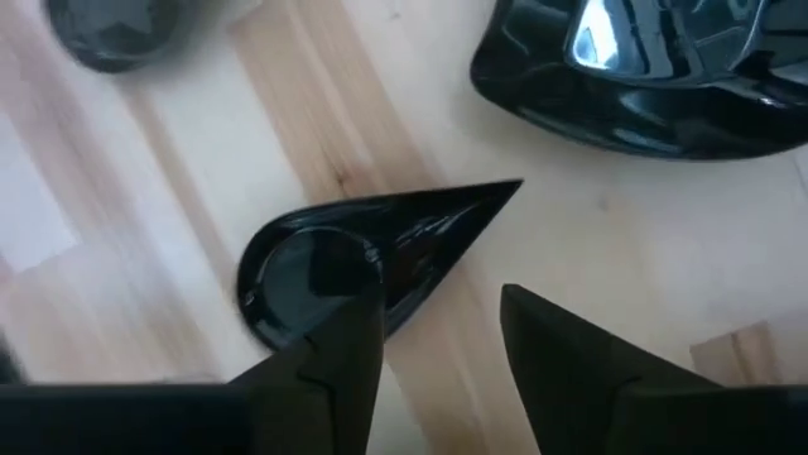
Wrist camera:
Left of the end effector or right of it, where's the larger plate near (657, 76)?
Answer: right
